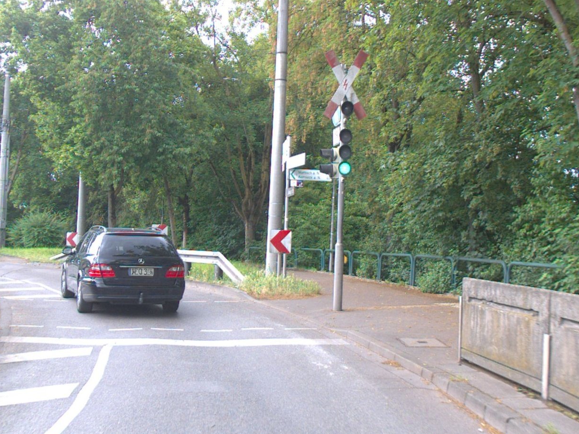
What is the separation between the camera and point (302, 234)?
3229 centimetres

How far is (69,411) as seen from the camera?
6.56 meters

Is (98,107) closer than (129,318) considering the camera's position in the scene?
No

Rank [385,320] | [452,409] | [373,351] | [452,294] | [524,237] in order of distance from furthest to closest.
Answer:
[452,294] > [524,237] > [385,320] > [373,351] > [452,409]

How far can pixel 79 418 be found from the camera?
20.5ft

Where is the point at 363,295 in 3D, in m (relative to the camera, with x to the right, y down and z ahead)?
(1.62, 1.63, 16.79)

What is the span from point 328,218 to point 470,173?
15866 millimetres

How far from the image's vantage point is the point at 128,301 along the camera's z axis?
12.4 m

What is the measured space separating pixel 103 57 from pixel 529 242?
17.5m

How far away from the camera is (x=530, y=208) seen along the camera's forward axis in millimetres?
15356

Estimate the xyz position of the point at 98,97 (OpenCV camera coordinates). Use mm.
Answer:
(-6715, -4010, 26975)

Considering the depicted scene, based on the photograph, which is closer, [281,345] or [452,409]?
[452,409]

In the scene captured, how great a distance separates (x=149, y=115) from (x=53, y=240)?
2223 cm

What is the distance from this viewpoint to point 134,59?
1119 inches

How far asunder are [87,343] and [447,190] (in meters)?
9.81

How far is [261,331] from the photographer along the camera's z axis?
11.4 m

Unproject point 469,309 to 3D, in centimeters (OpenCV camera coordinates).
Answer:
(198, 97, 846)

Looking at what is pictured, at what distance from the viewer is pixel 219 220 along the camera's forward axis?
44665mm

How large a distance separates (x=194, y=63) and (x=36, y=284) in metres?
15.0

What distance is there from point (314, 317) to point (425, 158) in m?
6.35

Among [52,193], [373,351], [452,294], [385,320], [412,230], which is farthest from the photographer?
[52,193]

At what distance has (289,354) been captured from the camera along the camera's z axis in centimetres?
958
